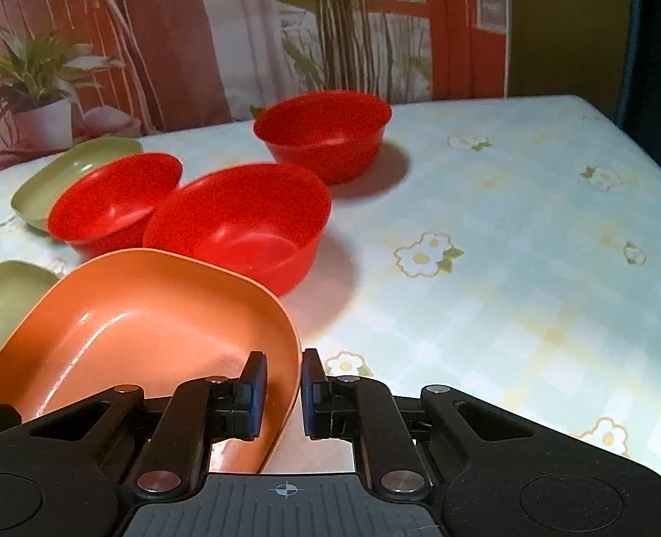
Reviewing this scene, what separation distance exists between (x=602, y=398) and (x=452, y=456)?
17.2 centimetres

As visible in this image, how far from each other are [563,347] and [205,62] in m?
0.535

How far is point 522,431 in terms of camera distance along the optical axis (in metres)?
0.071

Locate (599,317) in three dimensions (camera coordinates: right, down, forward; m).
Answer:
(0.168, 0.030, 0.218)

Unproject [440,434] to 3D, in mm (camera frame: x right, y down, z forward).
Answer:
(23, 33, 77)

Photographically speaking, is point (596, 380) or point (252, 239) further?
point (252, 239)

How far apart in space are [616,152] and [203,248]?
422 mm

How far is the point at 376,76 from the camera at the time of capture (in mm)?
505

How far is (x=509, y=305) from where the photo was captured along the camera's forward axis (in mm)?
235

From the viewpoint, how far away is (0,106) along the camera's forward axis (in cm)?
52.3

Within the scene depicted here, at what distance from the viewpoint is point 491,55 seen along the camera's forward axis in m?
0.467

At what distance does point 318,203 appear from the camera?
0.255 metres

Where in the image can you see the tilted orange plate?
[145,318]

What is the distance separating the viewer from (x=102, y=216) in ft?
1.060

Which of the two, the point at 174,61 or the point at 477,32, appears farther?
the point at 174,61

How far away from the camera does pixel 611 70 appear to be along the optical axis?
466mm

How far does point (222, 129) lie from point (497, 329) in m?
0.380

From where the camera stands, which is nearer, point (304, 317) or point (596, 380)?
point (596, 380)
